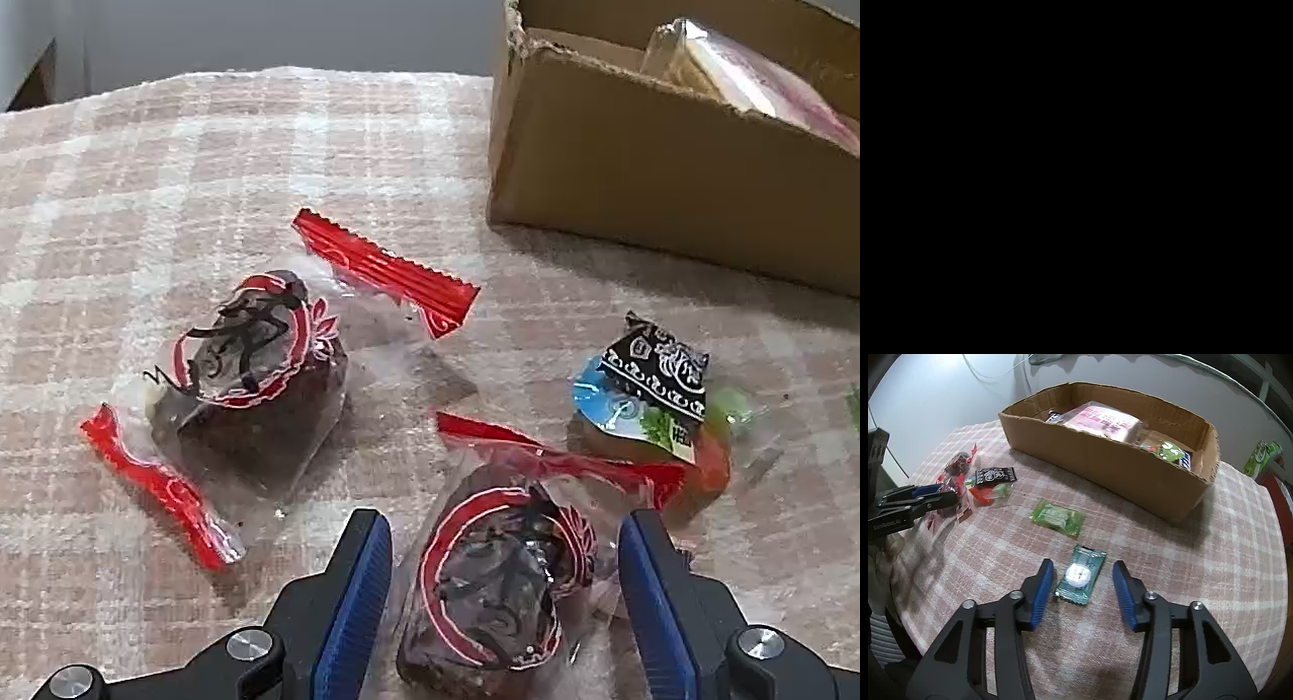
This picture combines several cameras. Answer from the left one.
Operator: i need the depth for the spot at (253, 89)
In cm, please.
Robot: around 23.2 cm
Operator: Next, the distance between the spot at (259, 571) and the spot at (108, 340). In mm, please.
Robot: around 79 mm
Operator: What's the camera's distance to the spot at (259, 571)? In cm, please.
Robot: around 12.6 cm
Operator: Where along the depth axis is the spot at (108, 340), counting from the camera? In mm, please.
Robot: around 158 mm
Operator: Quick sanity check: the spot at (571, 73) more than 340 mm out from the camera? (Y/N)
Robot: N
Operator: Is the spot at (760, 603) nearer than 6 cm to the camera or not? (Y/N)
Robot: N
